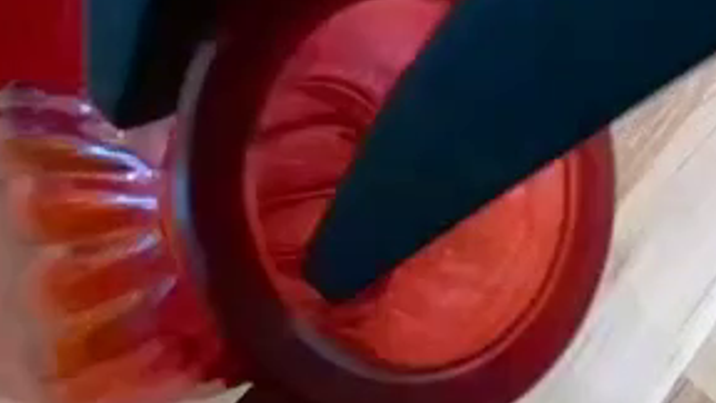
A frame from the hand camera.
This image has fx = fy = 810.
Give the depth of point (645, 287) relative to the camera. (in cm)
The depth is 26.2 centimeters.
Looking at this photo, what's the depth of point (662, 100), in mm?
It's roughly 292 millimeters from the lens.
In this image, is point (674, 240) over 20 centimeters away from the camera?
yes
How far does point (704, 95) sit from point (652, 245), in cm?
About 6.1 centimeters.
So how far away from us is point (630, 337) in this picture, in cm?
Maybe 25.4 centimeters.
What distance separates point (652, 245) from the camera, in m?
I'd say 0.268 meters.
